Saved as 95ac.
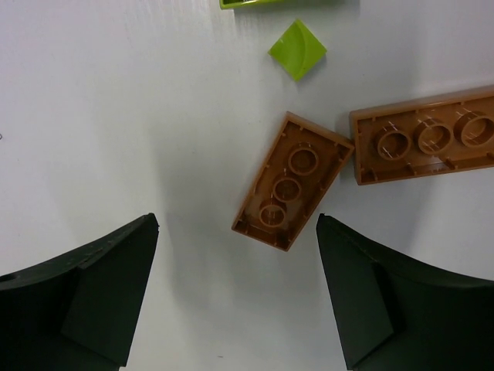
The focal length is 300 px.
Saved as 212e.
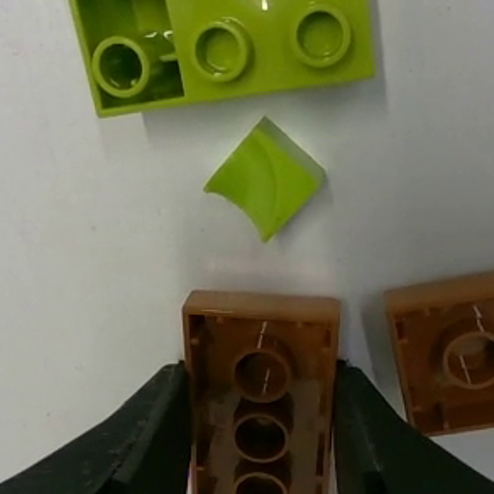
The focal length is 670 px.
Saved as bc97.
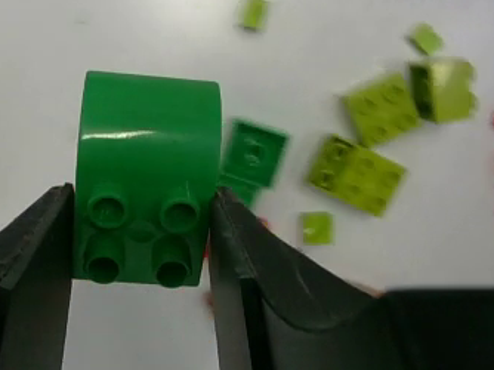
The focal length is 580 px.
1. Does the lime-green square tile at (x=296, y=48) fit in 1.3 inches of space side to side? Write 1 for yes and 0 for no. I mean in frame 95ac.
1
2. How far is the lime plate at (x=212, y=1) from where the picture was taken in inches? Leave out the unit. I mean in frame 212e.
4.0
